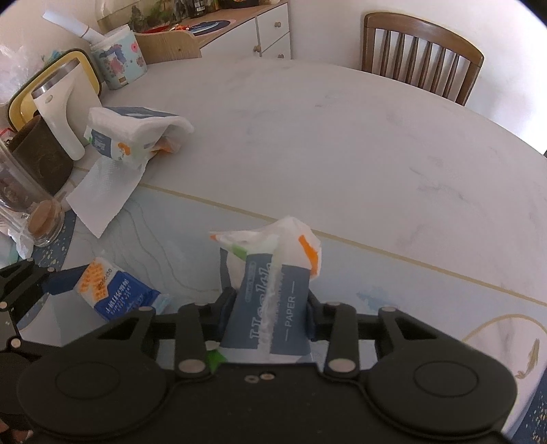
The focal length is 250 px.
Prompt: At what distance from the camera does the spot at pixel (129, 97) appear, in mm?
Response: It's roughly 374 mm from the lens.

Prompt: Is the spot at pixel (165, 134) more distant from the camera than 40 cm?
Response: Nope.

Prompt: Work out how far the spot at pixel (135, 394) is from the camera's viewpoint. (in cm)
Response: I'd say 4 cm.

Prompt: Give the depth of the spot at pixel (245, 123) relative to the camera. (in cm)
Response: It's about 28 cm away.

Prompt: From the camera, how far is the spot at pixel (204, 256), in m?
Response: That's 0.20 m.

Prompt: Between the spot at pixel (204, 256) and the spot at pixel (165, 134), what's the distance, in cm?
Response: I'd say 14 cm.

